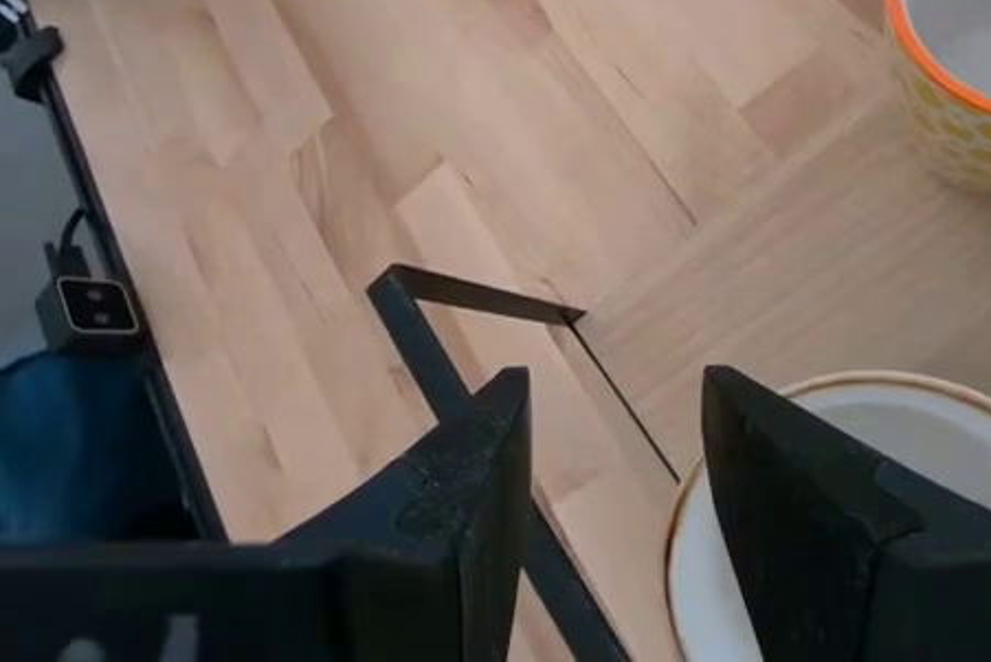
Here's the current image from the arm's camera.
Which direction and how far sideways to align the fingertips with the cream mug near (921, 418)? Right: 7 cm.
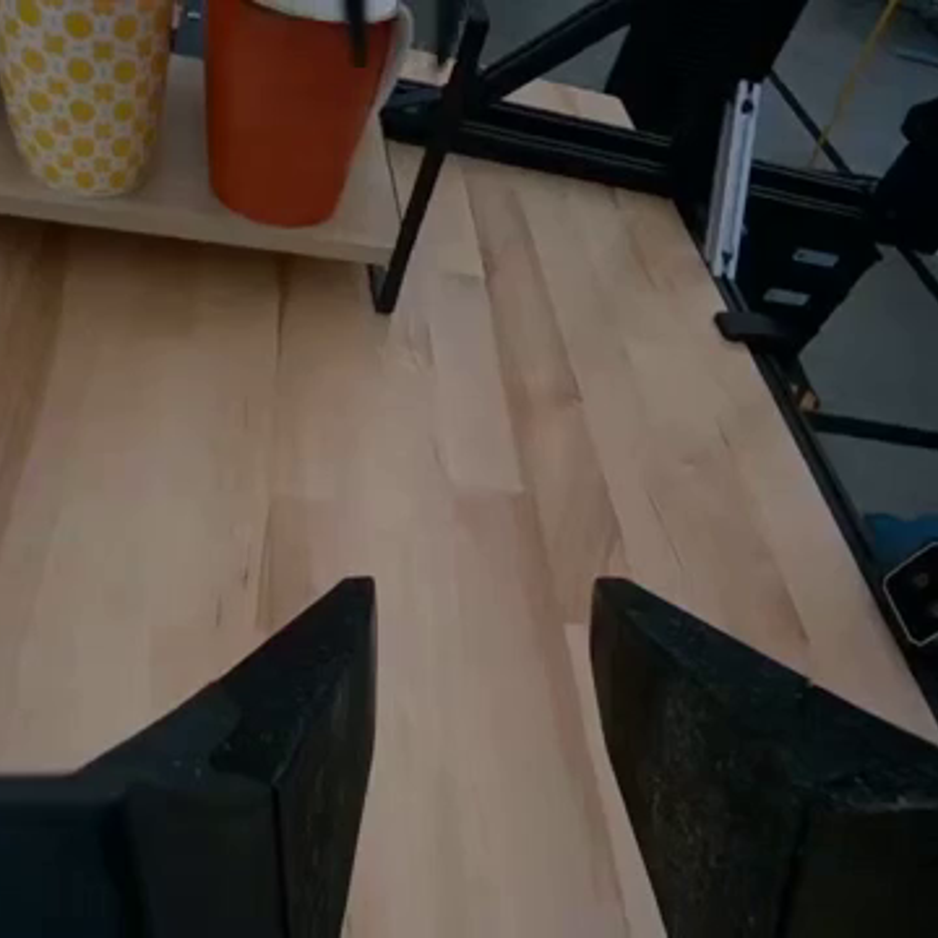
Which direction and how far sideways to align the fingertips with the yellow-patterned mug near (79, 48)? Left: 17 cm.
